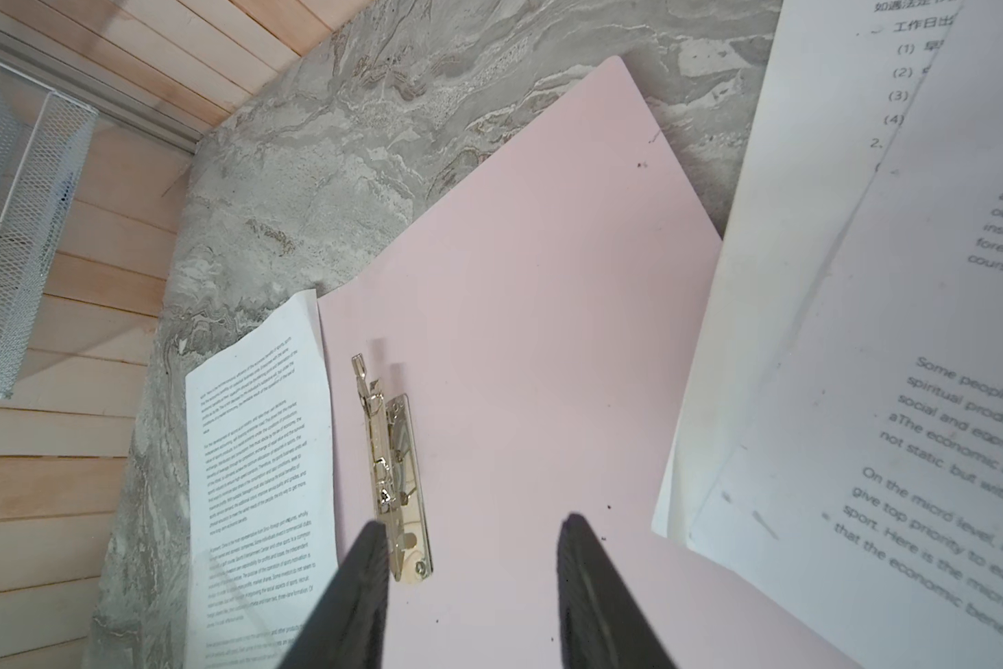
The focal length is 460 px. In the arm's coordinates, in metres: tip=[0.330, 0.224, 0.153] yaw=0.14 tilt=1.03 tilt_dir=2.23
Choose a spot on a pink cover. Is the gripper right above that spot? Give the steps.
Pink cover: pixel (528, 311)
Going straight down, the gripper lands at: (662, 507)
Error right in the image ≈ -0.058 m
Error up in the image ≈ 0.093 m
Image right, in the arm's axes = (cos(yaw), sin(yaw)) = (cos(0.14), sin(0.14)) = (0.990, 0.140)
Image up, in the arm's axes = (-sin(yaw), cos(yaw)) = (-0.140, 0.990)
Move = error right * image right + error up * image up = -0.058 * (0.990, 0.140) + 0.093 * (-0.140, 0.990) = (-0.070, 0.084) m
Target = tip + move = (0.330, 0.224) + (-0.070, 0.084) = (0.260, 0.308) m
Distance to move = sqrt((-0.070)^2 + 0.084^2) = 0.109 m
Lined up (within 0.02 m)? 0.109 >= 0.02, so no
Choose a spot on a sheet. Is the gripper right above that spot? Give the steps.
Sheet: pixel (930, 503)
Going straight down, the gripper lands at: (662, 507)
Error right in the image ≈ 0.082 m
Error up in the image ≈ 0.004 m
Image right, in the arm's axes = (cos(yaw), sin(yaw)) = (cos(0.14), sin(0.14)) = (0.990, 0.140)
Image up, in the arm's axes = (-sin(yaw), cos(yaw)) = (-0.140, 0.990)
Move = error right * image right + error up * image up = 0.082 * (0.990, 0.140) + 0.004 * (-0.140, 0.990) = (0.081, 0.015) m
Target = tip + move = (0.330, 0.224) + (0.081, 0.015) = (0.411, 0.239) m
Distance to move = sqrt(0.081^2 + 0.015^2) = 0.082 m
Lined up (within 0.02 m)? 0.082 >= 0.02, so no
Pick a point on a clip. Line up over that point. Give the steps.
Clip: pixel (395, 480)
Going straight down, the gripper lands at: (662, 507)
Error right in the image ≈ -0.157 m
Error up in the image ≈ 0.011 m
Image right, in the arm's axes = (cos(yaw), sin(yaw)) = (cos(0.14), sin(0.14)) = (0.990, 0.140)
Image up, in the arm's axes = (-sin(yaw), cos(yaw)) = (-0.140, 0.990)
Move = error right * image right + error up * image up = -0.157 * (0.990, 0.140) + 0.011 * (-0.140, 0.990) = (-0.157, -0.011) m
Target = tip + move = (0.330, 0.224) + (-0.157, -0.011) = (0.173, 0.213) m
Distance to move = sqrt((-0.157)^2 + (-0.011)^2) = 0.157 m
Lined up before moving (within 0.02 m)? 0.157 >= 0.02, so no
